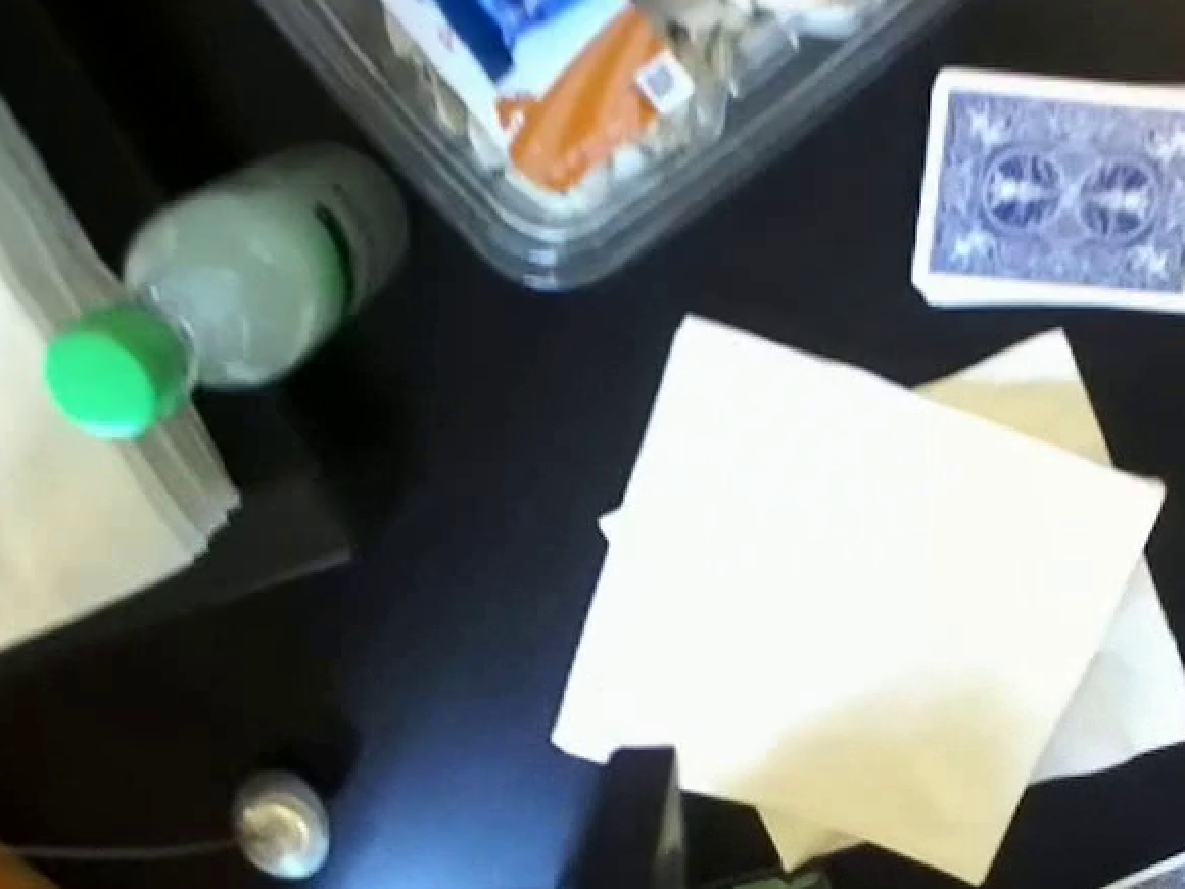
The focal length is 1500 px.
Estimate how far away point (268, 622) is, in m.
0.53
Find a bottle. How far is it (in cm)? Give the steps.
Location: (268, 254)
Edge pixels: (181, 198), (264, 383)
Apparent size = √((264 − 181)² + (383 − 198)²) = 203 px
Physical size ≈ 4.8 cm
Depth = focal length × physical size ÷ apparent size = 1500 × 4.8 ÷ 203 = 35.5 cm
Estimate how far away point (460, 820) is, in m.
0.57
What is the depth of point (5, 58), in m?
0.41
